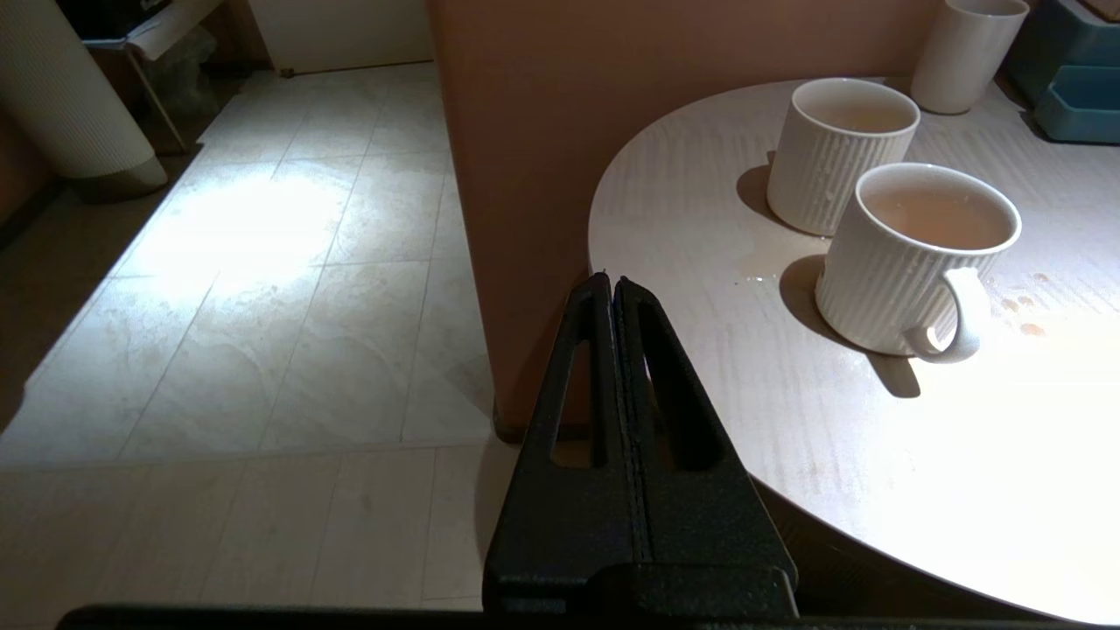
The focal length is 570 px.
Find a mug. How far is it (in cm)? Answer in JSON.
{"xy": [920, 258], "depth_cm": 31.9}
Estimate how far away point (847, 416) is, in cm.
34.7
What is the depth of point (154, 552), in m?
1.159
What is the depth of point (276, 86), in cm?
262.4
